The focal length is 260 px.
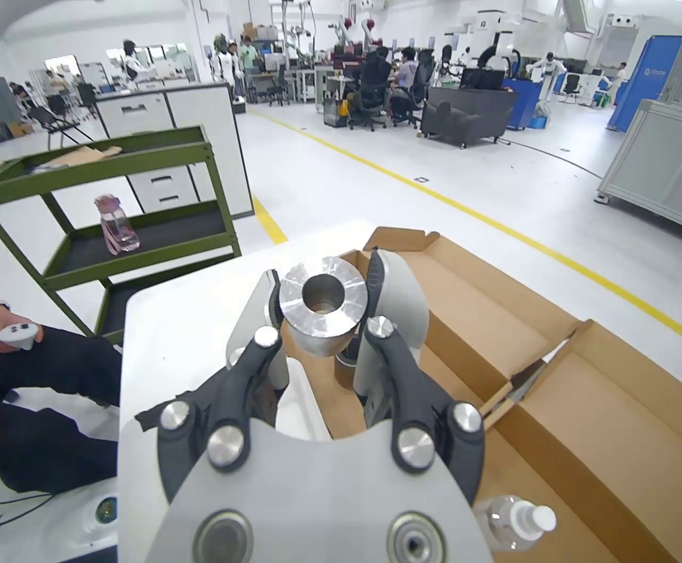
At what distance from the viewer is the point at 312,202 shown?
2.09 metres

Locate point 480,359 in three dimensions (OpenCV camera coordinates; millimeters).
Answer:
(194, 116, 318)

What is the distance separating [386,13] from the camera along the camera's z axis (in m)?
5.06

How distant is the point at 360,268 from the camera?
51.2 centimetres

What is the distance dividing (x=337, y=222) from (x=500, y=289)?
4.739 feet

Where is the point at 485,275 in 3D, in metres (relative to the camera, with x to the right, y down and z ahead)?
(0.320, 0.013, 0.510)

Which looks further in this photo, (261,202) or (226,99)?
(261,202)

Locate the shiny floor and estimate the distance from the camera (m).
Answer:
[373,176], 2.422 m

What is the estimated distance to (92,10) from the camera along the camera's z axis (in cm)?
389.9

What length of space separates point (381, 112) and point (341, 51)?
50.13 inches

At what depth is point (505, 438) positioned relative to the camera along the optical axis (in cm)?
29.6

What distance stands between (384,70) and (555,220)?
121.12 inches

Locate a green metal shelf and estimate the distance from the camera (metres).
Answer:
(159,161), 0.742 metres

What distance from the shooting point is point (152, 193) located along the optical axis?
1.70m

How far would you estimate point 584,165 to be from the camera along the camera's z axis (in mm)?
2429

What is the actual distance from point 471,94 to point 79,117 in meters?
5.77

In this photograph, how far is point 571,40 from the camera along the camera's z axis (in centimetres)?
364.8

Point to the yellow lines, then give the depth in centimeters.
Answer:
[486, 219], 175.4 centimeters

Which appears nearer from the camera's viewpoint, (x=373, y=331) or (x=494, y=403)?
(x=373, y=331)

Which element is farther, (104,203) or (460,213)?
(460,213)
